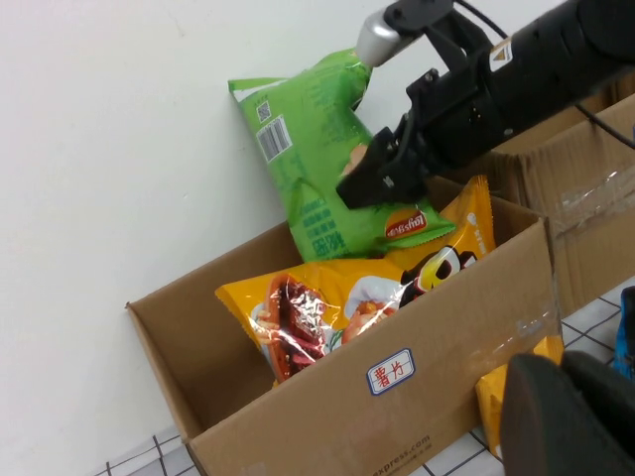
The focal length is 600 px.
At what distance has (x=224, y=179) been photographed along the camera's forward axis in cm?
56.8

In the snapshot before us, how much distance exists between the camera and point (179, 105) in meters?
0.53

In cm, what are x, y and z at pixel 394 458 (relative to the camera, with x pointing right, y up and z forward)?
(6.3, -16.7, 47.1)

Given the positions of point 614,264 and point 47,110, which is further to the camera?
point 614,264

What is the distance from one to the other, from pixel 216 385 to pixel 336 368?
0.25m

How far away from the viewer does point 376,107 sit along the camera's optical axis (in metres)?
0.62

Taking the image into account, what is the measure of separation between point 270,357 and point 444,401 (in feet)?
0.48

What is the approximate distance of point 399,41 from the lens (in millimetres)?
368

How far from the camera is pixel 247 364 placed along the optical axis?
0.63 metres

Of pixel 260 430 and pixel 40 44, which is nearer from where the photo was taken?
pixel 260 430

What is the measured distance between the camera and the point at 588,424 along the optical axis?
84 mm

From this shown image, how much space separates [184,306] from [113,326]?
0.07 meters

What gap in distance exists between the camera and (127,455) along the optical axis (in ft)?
1.99

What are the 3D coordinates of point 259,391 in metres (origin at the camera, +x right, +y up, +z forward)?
(-0.056, -0.149, 0.616)

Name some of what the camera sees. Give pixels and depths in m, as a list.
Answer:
- bag [313,169]: 0.483 m
- box [417,398]: 0.455 m

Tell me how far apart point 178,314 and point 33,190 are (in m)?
0.17

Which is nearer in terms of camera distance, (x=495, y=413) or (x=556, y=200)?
(x=495, y=413)

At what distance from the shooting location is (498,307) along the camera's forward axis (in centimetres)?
46.2
